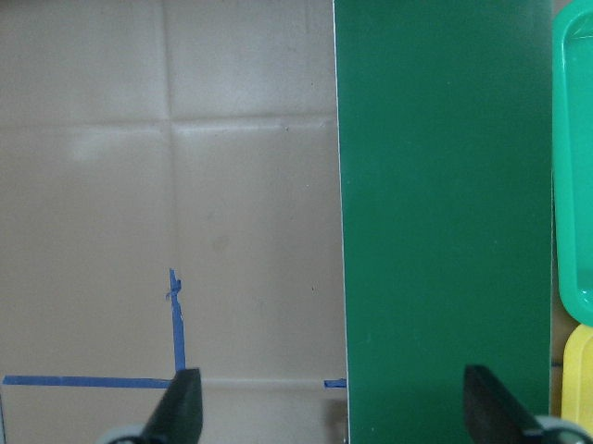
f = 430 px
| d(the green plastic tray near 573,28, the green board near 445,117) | 0.14 m. |
